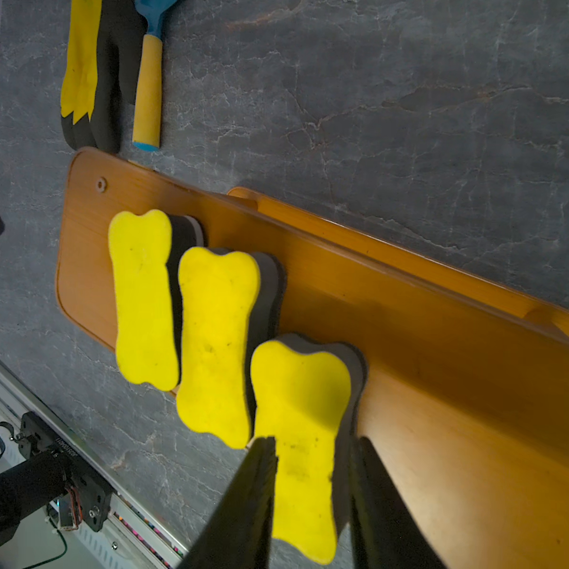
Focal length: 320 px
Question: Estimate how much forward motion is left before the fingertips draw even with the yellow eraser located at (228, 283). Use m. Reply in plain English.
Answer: Along the gripper's pointing direction, the yellow eraser located at (228, 283) lies ahead of the fingertips by 0.042 m.

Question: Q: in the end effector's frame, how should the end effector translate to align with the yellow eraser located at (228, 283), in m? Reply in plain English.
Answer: Depth aside, aligning with the yellow eraser located at (228, 283) needs a move of 0.030 m to the left and 0.033 m up.

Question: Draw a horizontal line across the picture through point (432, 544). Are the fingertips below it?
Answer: No.

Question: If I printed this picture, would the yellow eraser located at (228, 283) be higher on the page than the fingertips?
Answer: Yes.

